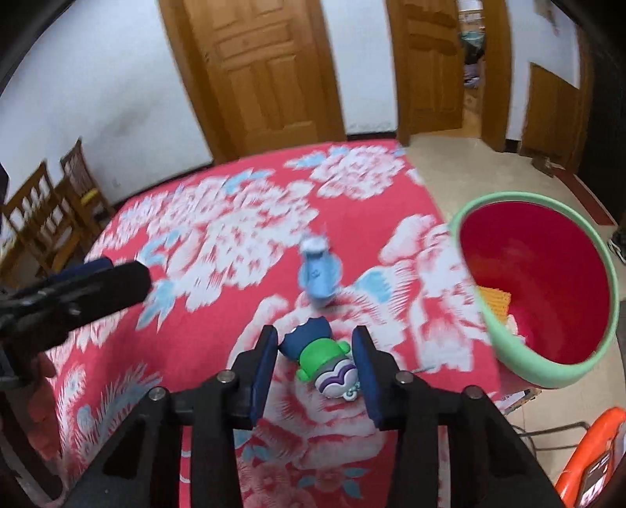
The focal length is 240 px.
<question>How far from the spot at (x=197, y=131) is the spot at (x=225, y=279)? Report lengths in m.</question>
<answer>1.71 m</answer>
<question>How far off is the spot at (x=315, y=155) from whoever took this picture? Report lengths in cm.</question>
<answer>31 cm</answer>
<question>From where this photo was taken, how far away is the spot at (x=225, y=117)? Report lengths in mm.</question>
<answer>1452 mm</answer>
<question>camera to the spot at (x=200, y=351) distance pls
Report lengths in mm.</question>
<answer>150 mm</answer>
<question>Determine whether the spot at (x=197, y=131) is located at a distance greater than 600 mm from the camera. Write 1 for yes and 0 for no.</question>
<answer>1</answer>
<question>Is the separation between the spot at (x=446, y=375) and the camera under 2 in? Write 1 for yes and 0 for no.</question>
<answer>0</answer>
